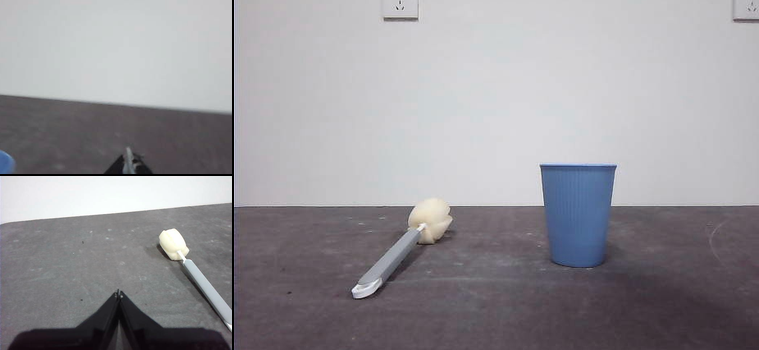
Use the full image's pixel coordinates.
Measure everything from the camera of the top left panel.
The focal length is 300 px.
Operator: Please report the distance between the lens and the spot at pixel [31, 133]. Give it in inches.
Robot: 24.5 inches or so.
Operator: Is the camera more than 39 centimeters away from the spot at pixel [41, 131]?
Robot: Yes.
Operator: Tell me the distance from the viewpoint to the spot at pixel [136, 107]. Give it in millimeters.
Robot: 785 millimeters, roughly.
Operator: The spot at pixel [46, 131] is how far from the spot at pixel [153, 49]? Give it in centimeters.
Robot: Straight line: 32.3 centimeters.
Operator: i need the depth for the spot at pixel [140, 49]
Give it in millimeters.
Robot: 750 millimeters.
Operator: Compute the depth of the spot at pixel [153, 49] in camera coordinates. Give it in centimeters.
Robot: Estimated at 74.5 centimeters.
